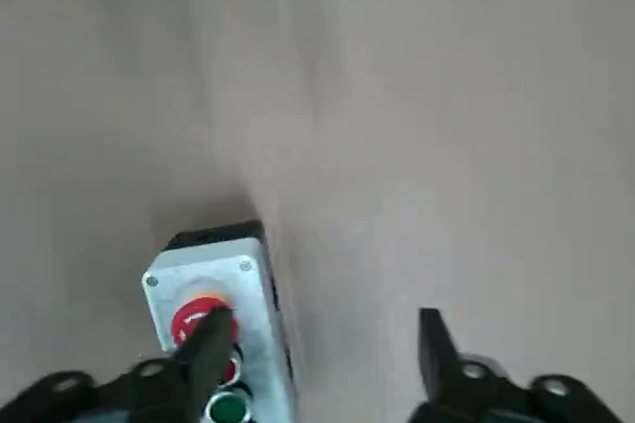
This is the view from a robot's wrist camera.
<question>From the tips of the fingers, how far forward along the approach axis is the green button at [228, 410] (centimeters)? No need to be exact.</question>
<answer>10</answer>
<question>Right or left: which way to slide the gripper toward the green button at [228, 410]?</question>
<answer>left</answer>
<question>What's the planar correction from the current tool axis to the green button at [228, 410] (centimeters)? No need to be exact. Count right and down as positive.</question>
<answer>[-7, 11]</answer>
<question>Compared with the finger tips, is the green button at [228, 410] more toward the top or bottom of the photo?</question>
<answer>bottom</answer>
